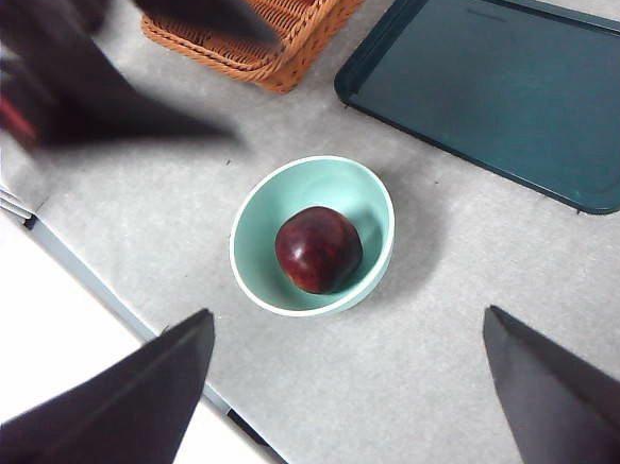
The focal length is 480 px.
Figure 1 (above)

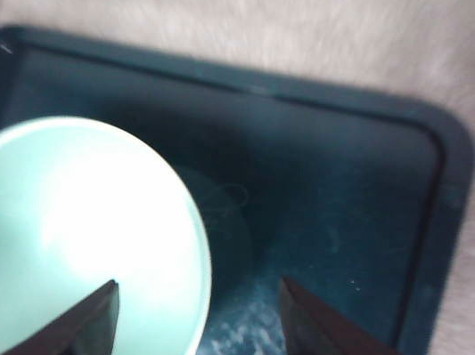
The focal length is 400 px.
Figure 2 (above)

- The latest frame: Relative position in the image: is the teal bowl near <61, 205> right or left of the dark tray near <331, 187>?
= left
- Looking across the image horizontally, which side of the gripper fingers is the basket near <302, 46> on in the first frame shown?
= left
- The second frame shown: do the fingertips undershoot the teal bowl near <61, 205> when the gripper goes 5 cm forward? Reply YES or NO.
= YES
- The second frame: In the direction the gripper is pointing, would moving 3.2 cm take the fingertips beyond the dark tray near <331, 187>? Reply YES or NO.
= NO
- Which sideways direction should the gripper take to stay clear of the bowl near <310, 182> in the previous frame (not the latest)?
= right
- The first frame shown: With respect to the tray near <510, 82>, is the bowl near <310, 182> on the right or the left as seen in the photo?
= left
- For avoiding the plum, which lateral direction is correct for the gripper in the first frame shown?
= right
